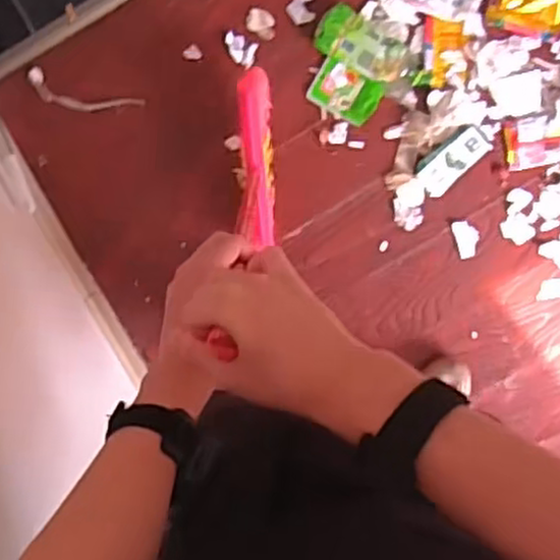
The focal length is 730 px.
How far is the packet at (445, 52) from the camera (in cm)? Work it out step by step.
Endpoints: (437, 17), (437, 88)
Actual size: about 12.9 cm
Apparent size = 88 - 17 = 71 px
Distance from the camera = focal length * actual size / apparent size = 730 * 12.9 / 71 = 132.6 cm
